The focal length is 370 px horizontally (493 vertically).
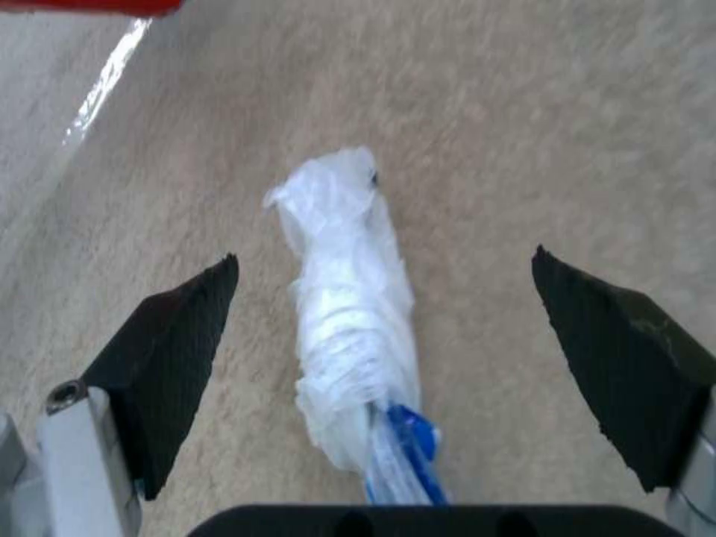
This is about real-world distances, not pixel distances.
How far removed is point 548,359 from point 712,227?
0.087 meters

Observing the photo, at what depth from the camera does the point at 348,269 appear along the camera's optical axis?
16.7cm

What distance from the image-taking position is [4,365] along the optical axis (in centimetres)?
33.2

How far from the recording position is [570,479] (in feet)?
0.524

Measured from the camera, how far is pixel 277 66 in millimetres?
319

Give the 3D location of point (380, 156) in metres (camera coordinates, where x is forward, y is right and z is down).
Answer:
(0.251, 0.015, -0.058)

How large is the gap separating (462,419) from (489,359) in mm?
27

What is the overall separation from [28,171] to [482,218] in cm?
51.1

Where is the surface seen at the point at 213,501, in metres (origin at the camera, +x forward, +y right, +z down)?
(0.217, -0.087, 0.105)

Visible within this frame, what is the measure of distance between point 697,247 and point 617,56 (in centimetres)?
9.5

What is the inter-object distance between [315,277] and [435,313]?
7.4cm

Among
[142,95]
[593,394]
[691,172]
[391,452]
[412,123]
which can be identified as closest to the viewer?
[593,394]

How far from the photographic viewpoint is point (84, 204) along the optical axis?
0.364 metres

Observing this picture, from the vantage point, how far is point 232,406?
23.2cm

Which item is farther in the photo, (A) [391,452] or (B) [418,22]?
(B) [418,22]

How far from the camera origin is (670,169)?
18.2 cm

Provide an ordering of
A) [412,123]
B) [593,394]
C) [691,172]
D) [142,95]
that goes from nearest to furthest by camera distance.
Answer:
[593,394]
[691,172]
[412,123]
[142,95]

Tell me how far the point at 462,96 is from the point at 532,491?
179 mm

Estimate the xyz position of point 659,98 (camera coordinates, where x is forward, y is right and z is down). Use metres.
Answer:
(0.195, 0.162, -0.069)

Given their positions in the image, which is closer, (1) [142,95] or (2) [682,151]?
(2) [682,151]

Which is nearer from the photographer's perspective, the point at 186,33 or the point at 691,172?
the point at 691,172

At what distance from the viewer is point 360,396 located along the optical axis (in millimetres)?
155

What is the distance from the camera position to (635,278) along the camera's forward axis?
0.569 ft
